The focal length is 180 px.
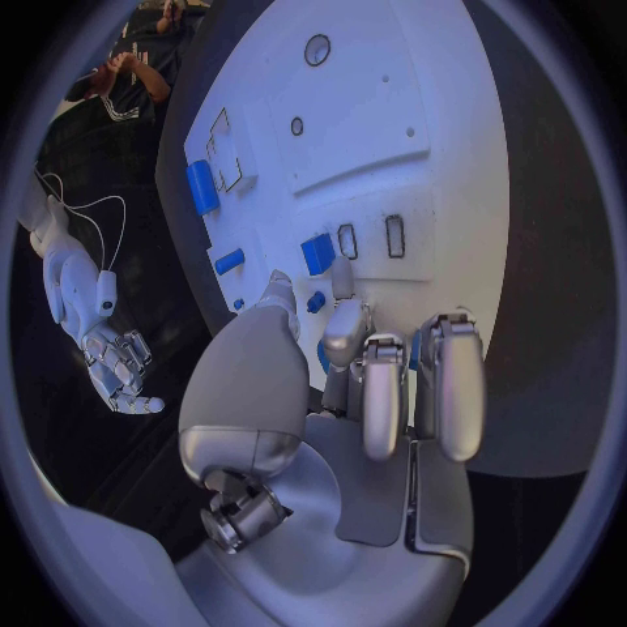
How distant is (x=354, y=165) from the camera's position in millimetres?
105

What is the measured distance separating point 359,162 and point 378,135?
2.0cm

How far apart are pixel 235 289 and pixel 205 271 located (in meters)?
0.160

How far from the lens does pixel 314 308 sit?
181mm

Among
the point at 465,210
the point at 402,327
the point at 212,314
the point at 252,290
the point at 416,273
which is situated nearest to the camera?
the point at 465,210

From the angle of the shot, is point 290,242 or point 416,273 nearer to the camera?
point 416,273

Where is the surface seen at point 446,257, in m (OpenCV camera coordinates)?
(0.090, -0.032, 0.103)

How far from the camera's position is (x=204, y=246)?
0.314 meters

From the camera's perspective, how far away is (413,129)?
2.97 inches

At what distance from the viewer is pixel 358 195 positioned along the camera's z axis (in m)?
0.116

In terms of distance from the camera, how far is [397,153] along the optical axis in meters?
0.087

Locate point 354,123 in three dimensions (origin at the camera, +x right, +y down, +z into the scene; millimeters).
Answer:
(25, -101, 91)

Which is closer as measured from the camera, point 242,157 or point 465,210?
point 465,210

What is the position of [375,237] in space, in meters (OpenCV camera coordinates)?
(0.043, -0.045, 0.121)

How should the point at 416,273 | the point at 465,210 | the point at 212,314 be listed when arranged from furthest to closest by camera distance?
the point at 212,314
the point at 416,273
the point at 465,210

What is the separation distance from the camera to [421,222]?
0.100m

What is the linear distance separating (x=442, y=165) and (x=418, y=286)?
7.3cm

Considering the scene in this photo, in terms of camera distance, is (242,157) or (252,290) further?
(252,290)

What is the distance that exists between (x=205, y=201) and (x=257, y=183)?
0.304 feet

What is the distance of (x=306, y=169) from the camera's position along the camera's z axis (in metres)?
0.125

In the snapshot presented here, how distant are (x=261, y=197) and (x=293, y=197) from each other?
0.044 m

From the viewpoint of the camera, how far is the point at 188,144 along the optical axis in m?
0.197

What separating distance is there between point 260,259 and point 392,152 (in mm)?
170
